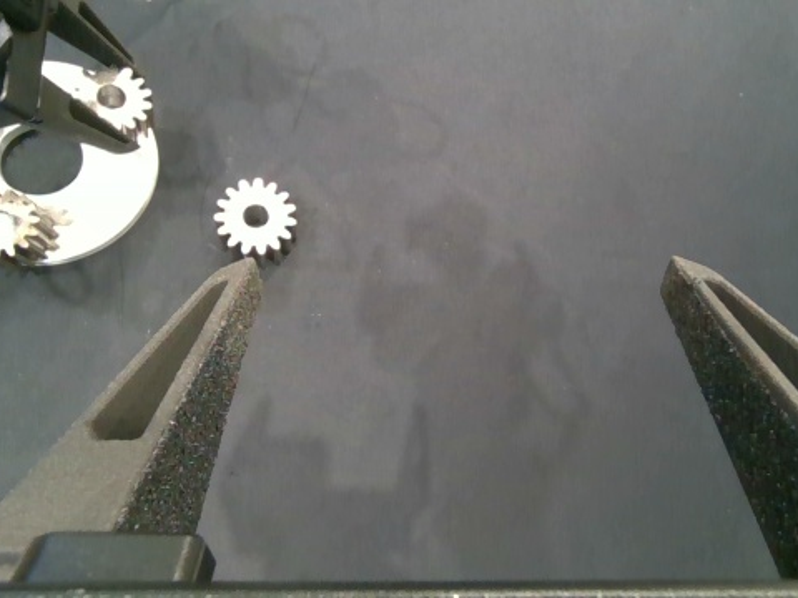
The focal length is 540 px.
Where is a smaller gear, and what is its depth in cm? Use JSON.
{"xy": [117, 97], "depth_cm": 34.0}
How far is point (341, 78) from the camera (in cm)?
40.2
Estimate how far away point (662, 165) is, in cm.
44.2
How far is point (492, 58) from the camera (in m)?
0.432
